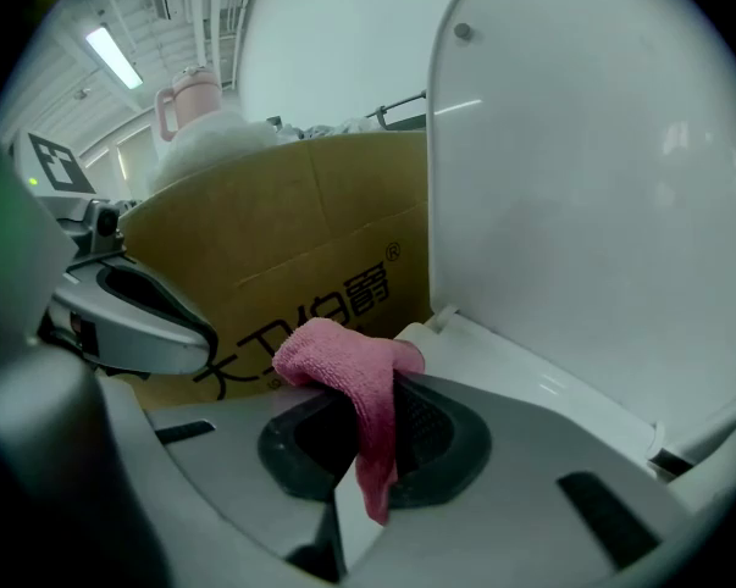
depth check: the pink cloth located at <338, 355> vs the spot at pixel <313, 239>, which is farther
the spot at pixel <313, 239>

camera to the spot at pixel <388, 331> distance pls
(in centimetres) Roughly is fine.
40 cm

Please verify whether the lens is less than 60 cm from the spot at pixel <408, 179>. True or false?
true

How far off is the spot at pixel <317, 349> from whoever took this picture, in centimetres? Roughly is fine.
9 cm

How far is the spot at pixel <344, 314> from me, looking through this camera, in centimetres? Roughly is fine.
31 cm

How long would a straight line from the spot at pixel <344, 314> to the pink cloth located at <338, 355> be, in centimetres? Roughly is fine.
22 cm

